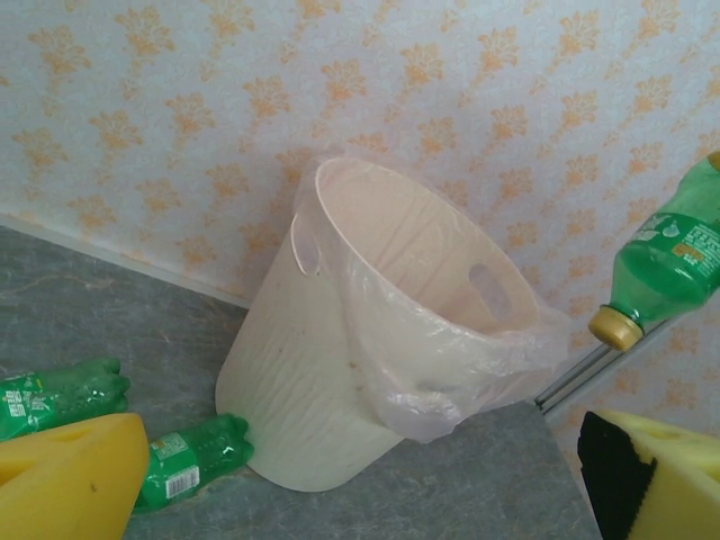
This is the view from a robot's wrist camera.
Query: Is it untrue that the neighbour bottle located at [43, 399] is not left of the green bottle located at [666, 270]? Return JSON.
Result: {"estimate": "yes"}
Query: Does the green bottle located at [666, 270] sit sideways between the neighbour bottle located at [43, 399] and the image's left edge? Return JSON.
Result: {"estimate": "no"}
Query: Scanning the photo from top to bottom, do you reach the neighbour bottle located at [43, 399] after the green bottle located at [666, 270]? Return JSON.
Result: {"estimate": "yes"}
